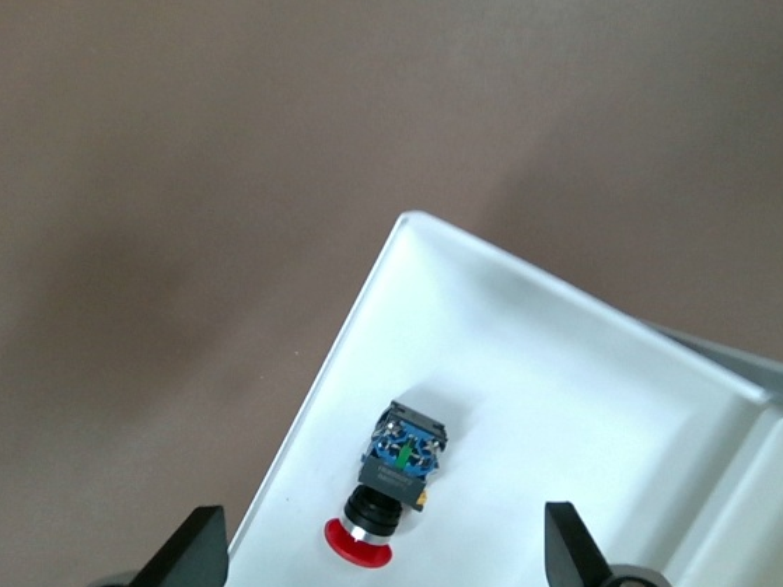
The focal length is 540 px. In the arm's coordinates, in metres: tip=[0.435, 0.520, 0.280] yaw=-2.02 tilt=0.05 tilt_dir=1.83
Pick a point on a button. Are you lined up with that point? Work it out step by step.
Button: pixel (397, 475)
Spot straight below the gripper: (407, 389)
Offset right in the image ≈ -0.004 m
Offset up in the image ≈ -0.038 m
Image right, in the arm's axes = (cos(yaw), sin(yaw)) = (cos(-2.02), sin(-2.02)) = (-0.434, -0.901)
Image up, in the arm's axes = (-sin(yaw), cos(yaw)) = (0.901, -0.434)
Move = offset right × image right + offset up × image up = -0.004 × (-0.434, -0.901) + (-0.038) × (0.901, -0.434) = (-0.033, 0.020) m
New position = tip + move = (0.435, 0.520) + (-0.033, 0.020) = (0.402, 0.540) m
Distance to move = √((-0.033)² + 0.020²) = 0.039 m
Lined up (within 0.02 m)? 0.039 ≥ 0.02, so no
